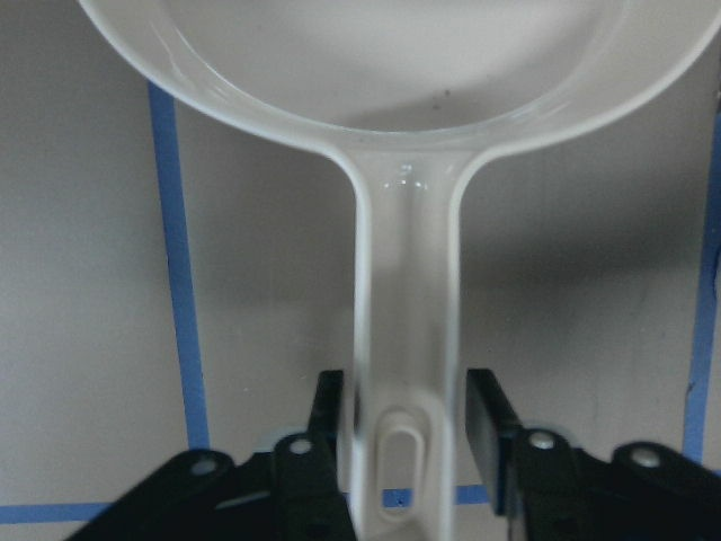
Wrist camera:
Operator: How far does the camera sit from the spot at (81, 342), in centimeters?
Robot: 23.5 cm.
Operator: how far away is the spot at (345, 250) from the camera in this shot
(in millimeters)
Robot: 231 mm.
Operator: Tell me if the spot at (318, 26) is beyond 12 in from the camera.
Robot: Nope.
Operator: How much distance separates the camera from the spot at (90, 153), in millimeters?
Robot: 219 mm.
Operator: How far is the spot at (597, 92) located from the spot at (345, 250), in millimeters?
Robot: 115 mm.
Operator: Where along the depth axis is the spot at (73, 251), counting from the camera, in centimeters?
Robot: 22.7 cm.
